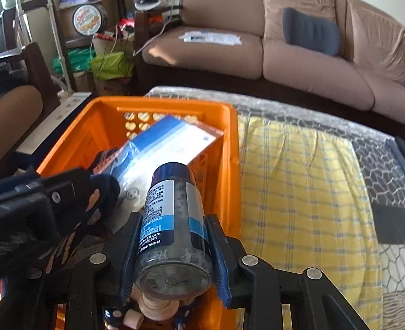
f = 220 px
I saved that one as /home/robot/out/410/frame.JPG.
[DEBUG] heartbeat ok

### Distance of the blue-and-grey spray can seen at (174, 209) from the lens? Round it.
~10 centimeters.

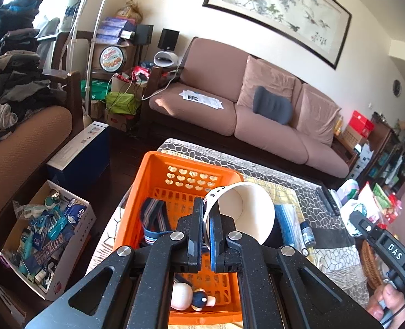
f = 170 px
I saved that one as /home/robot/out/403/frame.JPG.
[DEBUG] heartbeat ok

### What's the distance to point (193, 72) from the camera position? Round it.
~142 centimeters.

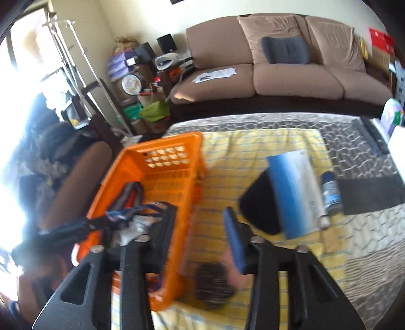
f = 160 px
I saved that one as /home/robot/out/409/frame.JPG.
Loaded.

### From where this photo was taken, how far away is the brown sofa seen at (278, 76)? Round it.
~76 centimeters.

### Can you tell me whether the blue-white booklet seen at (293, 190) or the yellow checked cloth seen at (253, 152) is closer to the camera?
The blue-white booklet.

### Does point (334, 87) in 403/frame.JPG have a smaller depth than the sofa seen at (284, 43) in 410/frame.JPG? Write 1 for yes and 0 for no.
0

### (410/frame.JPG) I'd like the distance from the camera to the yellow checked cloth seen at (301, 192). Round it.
~35 centimeters.

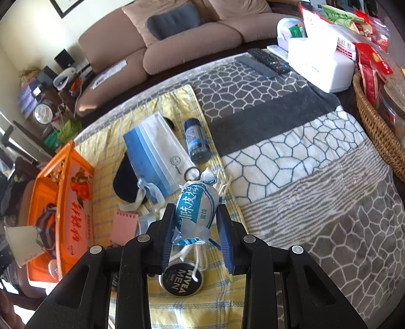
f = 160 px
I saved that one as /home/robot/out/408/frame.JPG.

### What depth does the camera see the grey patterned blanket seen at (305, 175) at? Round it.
~22 centimeters.

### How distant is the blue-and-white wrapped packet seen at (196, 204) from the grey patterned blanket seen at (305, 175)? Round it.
~20 centimeters.

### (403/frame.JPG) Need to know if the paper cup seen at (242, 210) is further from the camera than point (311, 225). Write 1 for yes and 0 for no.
0

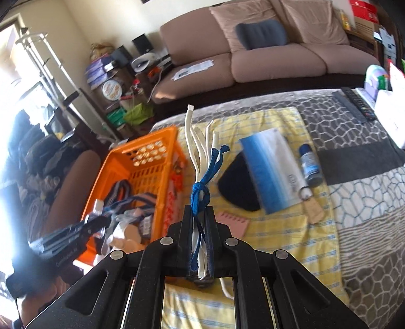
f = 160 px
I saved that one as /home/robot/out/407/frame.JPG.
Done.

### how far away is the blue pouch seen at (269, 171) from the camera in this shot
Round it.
~29 centimeters.

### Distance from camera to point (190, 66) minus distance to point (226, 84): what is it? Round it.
~17 centimeters.

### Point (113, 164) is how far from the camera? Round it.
~43 centimeters.

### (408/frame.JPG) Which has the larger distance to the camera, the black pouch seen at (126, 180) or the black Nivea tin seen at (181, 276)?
The black pouch.

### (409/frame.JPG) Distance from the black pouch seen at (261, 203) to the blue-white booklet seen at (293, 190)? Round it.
~7 centimeters.

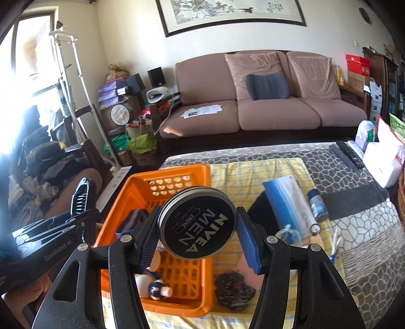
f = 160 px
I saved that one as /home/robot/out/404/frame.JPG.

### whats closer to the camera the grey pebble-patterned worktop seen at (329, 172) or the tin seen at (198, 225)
The tin.

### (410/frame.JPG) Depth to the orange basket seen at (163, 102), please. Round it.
~33 centimeters.

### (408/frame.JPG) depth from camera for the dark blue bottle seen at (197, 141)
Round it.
~27 centimeters.

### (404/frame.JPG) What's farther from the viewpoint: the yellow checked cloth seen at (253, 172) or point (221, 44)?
Point (221, 44).

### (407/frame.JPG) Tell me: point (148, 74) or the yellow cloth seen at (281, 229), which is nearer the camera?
The yellow cloth seen at (281, 229).

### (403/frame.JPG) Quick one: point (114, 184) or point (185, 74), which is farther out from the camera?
Point (185, 74).

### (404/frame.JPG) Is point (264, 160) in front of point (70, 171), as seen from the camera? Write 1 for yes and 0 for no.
1

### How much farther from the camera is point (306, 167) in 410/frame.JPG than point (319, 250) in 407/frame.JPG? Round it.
20 centimeters.

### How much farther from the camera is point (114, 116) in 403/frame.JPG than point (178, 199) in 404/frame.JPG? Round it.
110 centimeters.

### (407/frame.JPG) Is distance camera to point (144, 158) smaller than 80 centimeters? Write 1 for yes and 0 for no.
1

